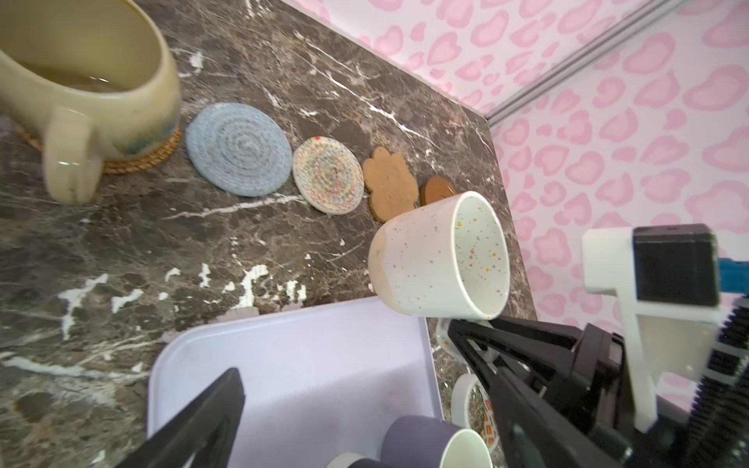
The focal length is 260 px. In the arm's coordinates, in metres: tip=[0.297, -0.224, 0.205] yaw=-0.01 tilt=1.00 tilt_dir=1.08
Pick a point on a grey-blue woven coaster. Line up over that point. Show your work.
Grey-blue woven coaster: pixel (238, 143)
Going straight down, the gripper lands at: (236, 361)
Gap right in the image ≈ -0.034 m
Gap up in the image ≈ 0.205 m
Image right, in the arm's axes = (cos(yaw), sin(yaw)) = (cos(-0.01), sin(-0.01)) = (1.000, -0.010)
Image up, in the arm's axes = (-sin(yaw), cos(yaw)) = (0.010, 1.000)
Move = gap right × image right + gap up × image up = -0.034 × (1.000, -0.010) + 0.205 × (0.010, 1.000) = (-0.032, 0.205) m
Target = tip + move = (0.297, -0.224) + (-0.032, 0.205) = (0.265, -0.019) m
Distance to move = √((-0.032)² + 0.205²) = 0.207 m
Lined up already (within 0.02 m)? 0.207 ≥ 0.02, so no
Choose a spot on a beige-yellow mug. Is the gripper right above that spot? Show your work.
Beige-yellow mug: pixel (89, 80)
Going straight down, the gripper lands at: (236, 361)
Gap right in the image ≈ -0.152 m
Gap up in the image ≈ 0.206 m
Image right, in the arm's axes = (cos(yaw), sin(yaw)) = (cos(-0.01), sin(-0.01)) = (1.000, -0.010)
Image up, in the arm's axes = (-sin(yaw), cos(yaw)) = (0.010, 1.000)
Move = gap right × image right + gap up × image up = -0.152 × (1.000, -0.010) + 0.206 × (0.010, 1.000) = (-0.150, 0.208) m
Target = tip + move = (0.297, -0.224) + (-0.150, 0.208) = (0.147, -0.016) m
Distance to move = √((-0.150)² + 0.208²) = 0.256 m
Lined up (within 0.02 m)? 0.256 ≥ 0.02, so no
